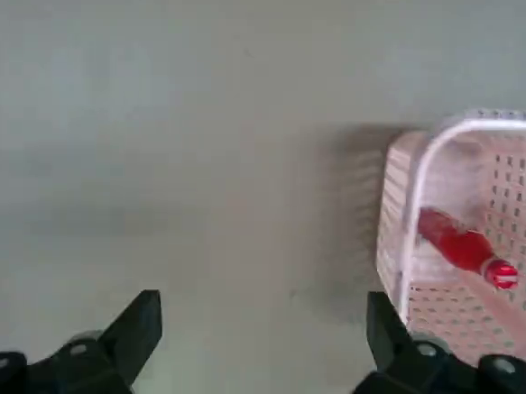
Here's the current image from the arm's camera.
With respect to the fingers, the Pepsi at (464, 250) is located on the right.
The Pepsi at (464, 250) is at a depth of 40.6 cm.
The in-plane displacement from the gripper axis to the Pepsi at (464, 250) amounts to 21.3 cm right and 6.0 cm down.
